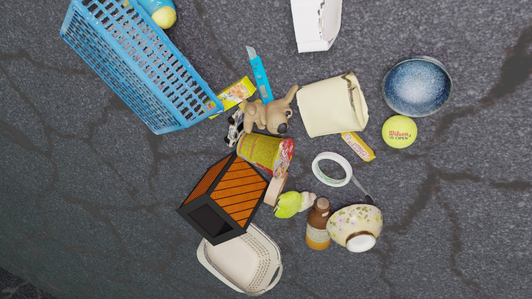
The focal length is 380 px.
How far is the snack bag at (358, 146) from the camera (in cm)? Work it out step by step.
Opposite edges: (345, 132), (372, 159)
Physical size ≈ 8.4 cm
Size in the image = √((372 - 345)² + (159 - 132)²) = 38 px
Depth = focal length · physical size / size in the image = 380 · 8.4 / 38 = 84.0 cm
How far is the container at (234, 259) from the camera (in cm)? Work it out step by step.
Opposite edges: (202, 238), (265, 292)
Physical size ≈ 24.7 cm
Size in the image = √((265 - 202)² + (292 - 238)²) = 83 px
Depth = focal length · physical size / size in the image = 380 · 24.7 / 83 = 113.1 cm
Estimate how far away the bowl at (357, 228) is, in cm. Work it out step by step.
Opposite edges: (326, 227), (382, 227)
Physical size ≈ 13.6 cm
Size in the image = 382 - 326 = 56 px
Depth = focal length · physical size / size in the image = 380 · 13.6 / 56 = 92.3 cm
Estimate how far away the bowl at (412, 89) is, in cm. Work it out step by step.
Opposite edges: (381, 86), (452, 86)
Physical size ≈ 12.6 cm
Size in the image = 452 - 381 = 71 px
Depth = focal length · physical size / size in the image = 380 · 12.6 / 71 = 67.4 cm
